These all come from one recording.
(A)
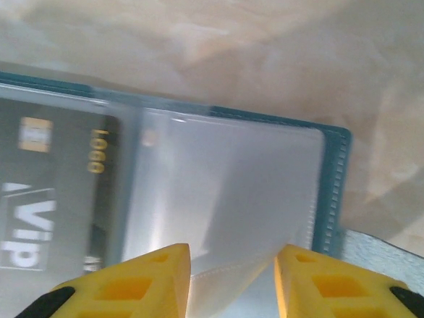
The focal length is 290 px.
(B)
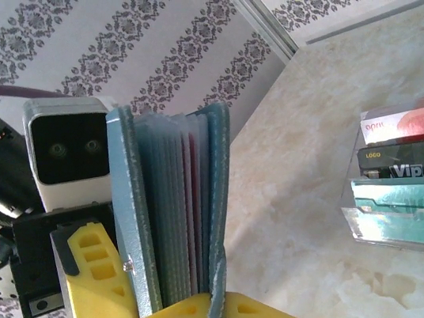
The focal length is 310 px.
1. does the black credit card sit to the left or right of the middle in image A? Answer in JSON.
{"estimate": "left"}
